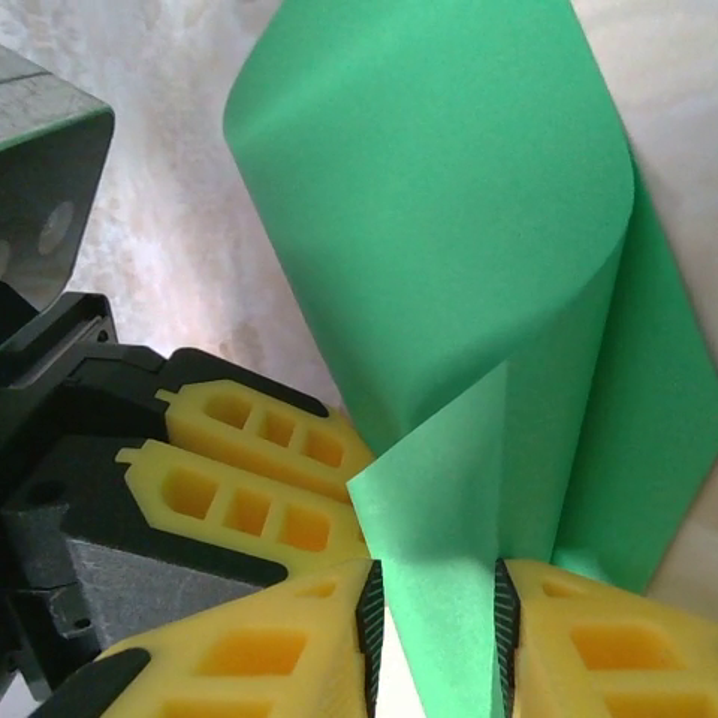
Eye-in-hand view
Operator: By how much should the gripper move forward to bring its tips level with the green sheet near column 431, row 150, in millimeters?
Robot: Something like 42 millimeters.
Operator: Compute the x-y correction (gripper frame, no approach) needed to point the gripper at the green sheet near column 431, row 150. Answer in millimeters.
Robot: The gripper should go 1 millimeter to the left and 61 millimeters up.
